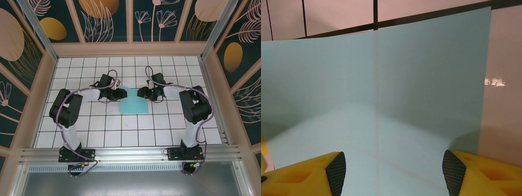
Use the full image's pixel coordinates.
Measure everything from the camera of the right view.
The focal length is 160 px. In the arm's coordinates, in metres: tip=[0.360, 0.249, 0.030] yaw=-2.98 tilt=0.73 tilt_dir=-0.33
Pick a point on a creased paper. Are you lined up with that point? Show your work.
Creased paper: pixel (380, 94)
Spot straight below the gripper: (412, 147)
Gap right in the picture ≈ -0.027 m
Gap up in the picture ≈ 0.035 m
Picture right, in the arm's axes = (cos(yaw), sin(yaw)) = (cos(-2.98), sin(-2.98)) = (-0.987, -0.161)
Picture up, in the arm's axes = (-sin(yaw), cos(yaw)) = (0.161, -0.987)
Move = gap right × picture right + gap up × picture up = -0.027 × (-0.987, -0.161) + 0.035 × (0.161, -0.987) = (0.032, -0.030) m
Target = tip + move = (0.360, 0.249) + (0.032, -0.030) = (0.392, 0.219) m
Distance to move = √(0.032² + (-0.030)²) = 0.044 m
Lined up (within 0.02 m)? 0.044 ≥ 0.02, so no
